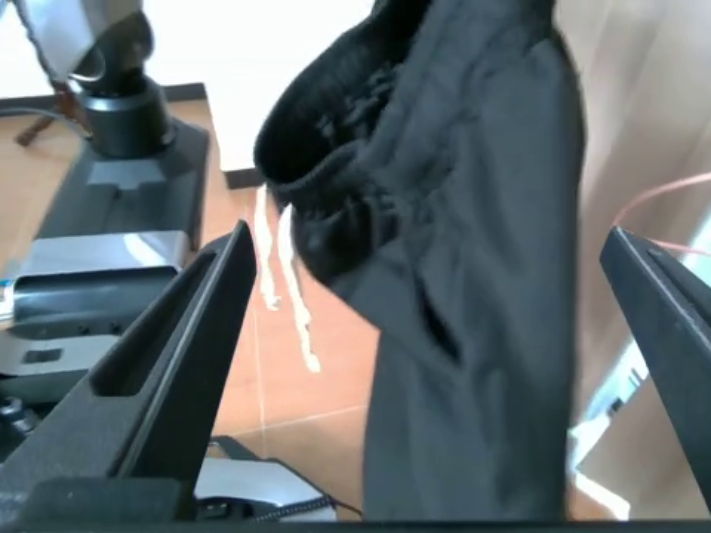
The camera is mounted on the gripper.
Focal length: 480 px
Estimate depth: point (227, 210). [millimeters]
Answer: 2012 millimeters
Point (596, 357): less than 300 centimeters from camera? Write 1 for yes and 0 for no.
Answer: 1
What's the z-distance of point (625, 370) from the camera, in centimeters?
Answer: 101.4 centimeters
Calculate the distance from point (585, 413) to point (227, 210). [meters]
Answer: 1.520 meters
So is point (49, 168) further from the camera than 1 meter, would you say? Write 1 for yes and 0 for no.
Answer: 1
